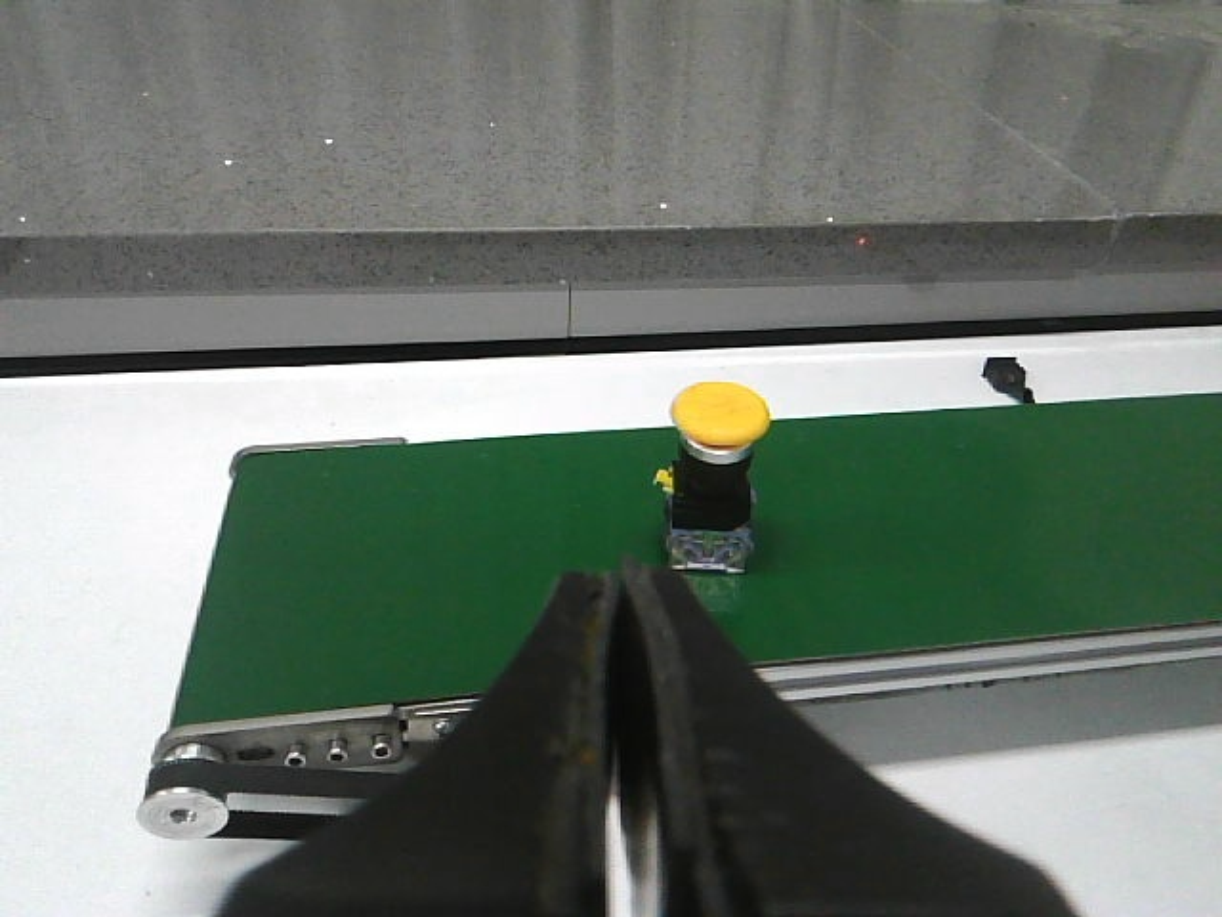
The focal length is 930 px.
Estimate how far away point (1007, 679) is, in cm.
37.3
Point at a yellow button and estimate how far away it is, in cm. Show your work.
Pixel: (722, 415)
Opposite edges: (673, 415), (768, 415)
Apparent size = 768 - 673 = 95 px
Actual size: about 3.6 cm
Depth = focal length * actual size / apparent size = 930 * 3.6 / 95 = 35.2 cm
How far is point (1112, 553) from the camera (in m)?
0.405
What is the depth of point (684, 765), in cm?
7.4
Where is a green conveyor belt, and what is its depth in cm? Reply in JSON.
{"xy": [384, 574], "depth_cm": 38.0}
